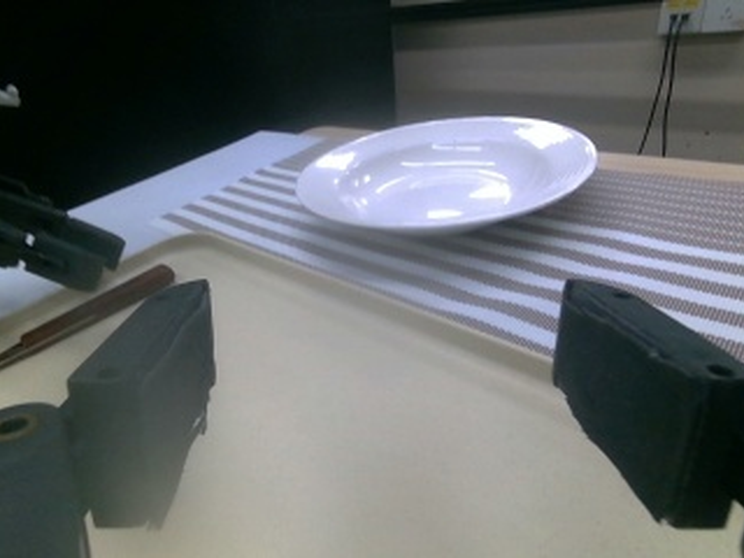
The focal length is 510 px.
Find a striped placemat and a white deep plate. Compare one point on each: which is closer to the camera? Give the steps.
Striped placemat: pixel (714, 247), depth ≈ 28.2 cm
White deep plate: pixel (440, 177), depth ≈ 41.9 cm
Depths: 28.2 < 41.9
Closer to the camera: striped placemat
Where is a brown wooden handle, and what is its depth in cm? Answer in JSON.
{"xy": [49, 328], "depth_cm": 30.8}
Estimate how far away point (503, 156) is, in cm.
40.0
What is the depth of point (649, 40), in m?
1.241
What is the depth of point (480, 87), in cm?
154.2
